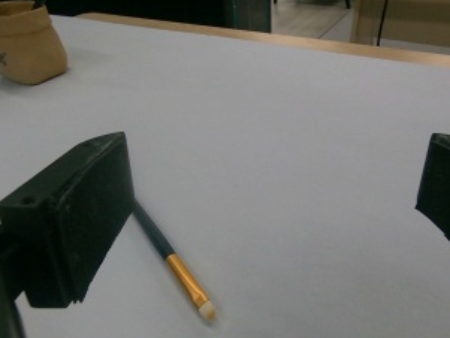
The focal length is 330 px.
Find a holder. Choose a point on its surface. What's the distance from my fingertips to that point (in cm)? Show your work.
Where the fingertips would meet: pixel (283, 177), depth ≈ 11.2 cm
Holder: pixel (21, 39), depth ≈ 35.1 cm
Ahead = object depth − fingertip depth = 35.1 − 11.2 = 23.9 cm
Right of the fingertips ≈ -26.6 cm
Down from the fingertips ≈ -13.6 cm
Straight-line distance = √(ahead² + right² + down²) = √(23.9² + (-26.6)² + (-13.6)²) = 38.3 cm
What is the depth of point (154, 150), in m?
0.270
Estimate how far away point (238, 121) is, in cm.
30.0
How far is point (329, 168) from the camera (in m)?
0.243
